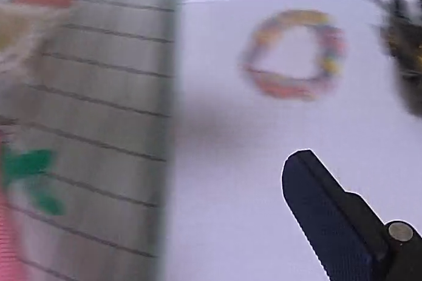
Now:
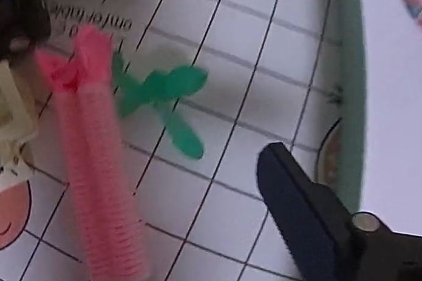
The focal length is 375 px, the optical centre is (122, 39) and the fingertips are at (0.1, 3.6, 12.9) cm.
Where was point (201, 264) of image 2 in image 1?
out of view
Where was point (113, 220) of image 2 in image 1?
out of view
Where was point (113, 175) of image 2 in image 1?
out of view
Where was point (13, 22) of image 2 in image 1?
out of view
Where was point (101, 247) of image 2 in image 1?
out of view
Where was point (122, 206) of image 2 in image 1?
[4, 249]
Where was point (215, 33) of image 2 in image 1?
[73, 122]
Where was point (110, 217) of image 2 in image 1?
out of view
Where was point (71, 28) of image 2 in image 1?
out of view
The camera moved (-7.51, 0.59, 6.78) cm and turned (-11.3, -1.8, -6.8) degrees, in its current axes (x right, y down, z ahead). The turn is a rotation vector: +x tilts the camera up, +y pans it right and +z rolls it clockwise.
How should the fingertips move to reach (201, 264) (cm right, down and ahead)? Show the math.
Same point in image 1: out of view, so can't triangulate
Depth ≈ 13.6 cm
Right of the camera ≈ 3.4 cm
Down from the camera ≈ 9.6 cm
Offset = (right, down, depth) - fingertips = (3.4, 9.6, 13.6) - (0.1, 3.6, 12.9) = (3.3, 6.0, 0.7) cm
Between the fingers? no
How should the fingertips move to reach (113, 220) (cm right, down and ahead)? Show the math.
Same point in image 1: out of view, so can't triangulate
Depth ≈ 12.9 cm
Right of the camera ≈ -0.4 cm
Down from the camera ≈ 6.8 cm
Offset = (right, down, depth) - fingertips = (-0.4, 6.8, 12.9) - (0.1, 3.6, 12.9) = (-0.5, 3.2, 0.0) cm
Between the fingers? no
